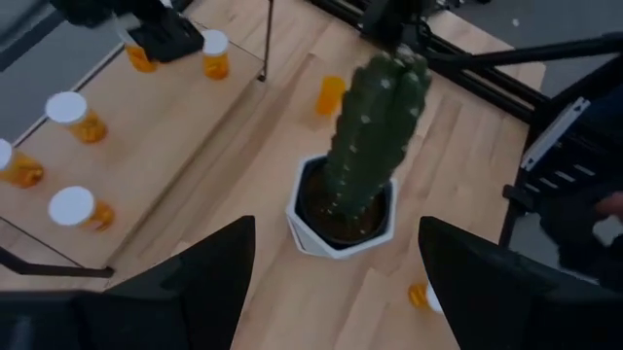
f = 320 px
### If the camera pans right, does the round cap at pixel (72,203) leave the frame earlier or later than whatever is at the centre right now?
Earlier.

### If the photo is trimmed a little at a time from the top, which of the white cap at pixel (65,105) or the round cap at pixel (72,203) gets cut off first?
The white cap.

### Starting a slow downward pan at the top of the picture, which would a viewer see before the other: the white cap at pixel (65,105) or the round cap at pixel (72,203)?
The white cap.

